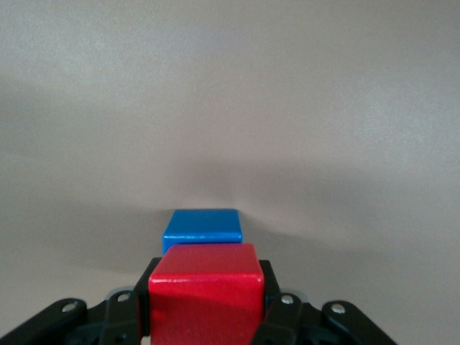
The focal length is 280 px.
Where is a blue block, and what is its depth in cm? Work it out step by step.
Position in the image: (190, 226)
Endpoints: (164, 232), (238, 222)
Size in the image = √((238 - 164)² + (232 - 222)²) = 75 px
Real size ≈ 5.0 cm
Distance = focal length × real size / size in the image = 280 × 5.0 / 75 = 18.7 cm
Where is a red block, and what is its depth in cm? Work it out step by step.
Position in the image: (206, 287)
Endpoints: (149, 294), (263, 294)
Size in the image = 263 - 149 = 114 px
Real size ≈ 5.1 cm
Distance = focal length × real size / size in the image = 280 × 5.1 / 114 = 12.5 cm
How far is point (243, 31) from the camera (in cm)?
19.2
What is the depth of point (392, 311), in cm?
23.9
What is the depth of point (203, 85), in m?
0.197
